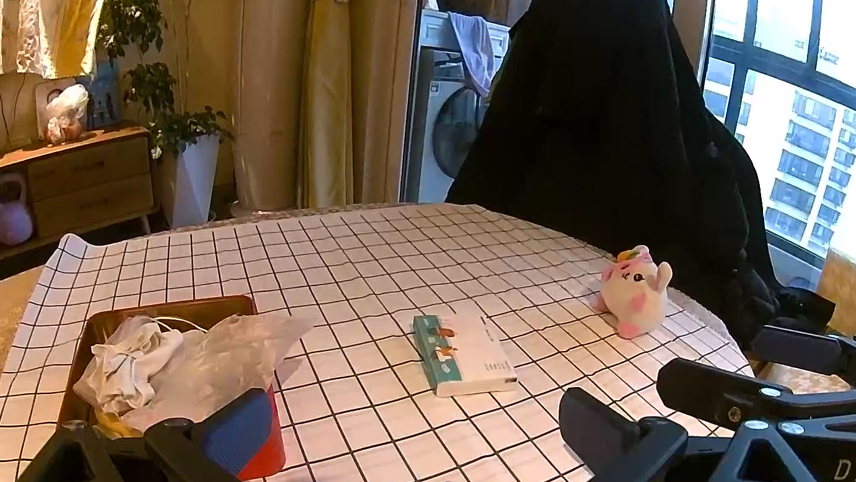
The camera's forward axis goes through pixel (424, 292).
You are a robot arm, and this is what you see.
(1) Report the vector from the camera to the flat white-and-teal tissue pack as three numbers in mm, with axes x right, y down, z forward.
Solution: (46, 74, 458)
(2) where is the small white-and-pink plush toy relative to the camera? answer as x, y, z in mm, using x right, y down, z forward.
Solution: (268, 11, 526)
